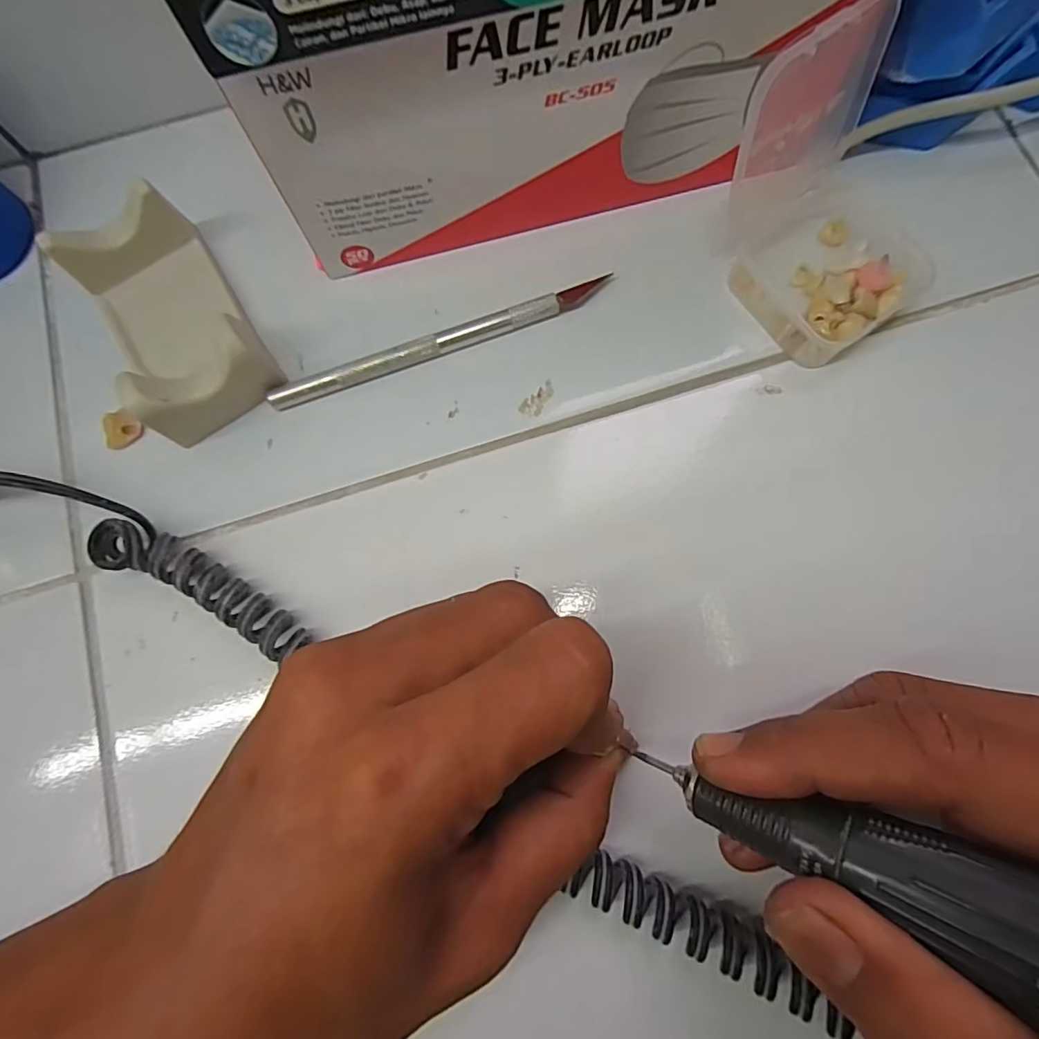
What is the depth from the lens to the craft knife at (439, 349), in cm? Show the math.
Edge pixels: (268, 403), (601, 287)
Real size across the line of sight ~ 13.5 cm
Size in the image = sqrt((601 - 268)**2 + (403 - 287)**2) = 353 px
Focal length ~ 540 px
Distance from the camera = focal length * real size / size in the image = 540 * 13.5 / 353 = 20.7 cm
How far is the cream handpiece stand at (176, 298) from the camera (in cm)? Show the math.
Edge pixels: (64, 232), (194, 446)
Real size across the line of sight ~ 9.1 cm
Size in the image = sqrt((194 - 64)**2 + (446 - 232)**2) = 250 px
Distance from the camera = focal length * real size / size in the image = 540 * 9.1 / 250 = 19.7 cm
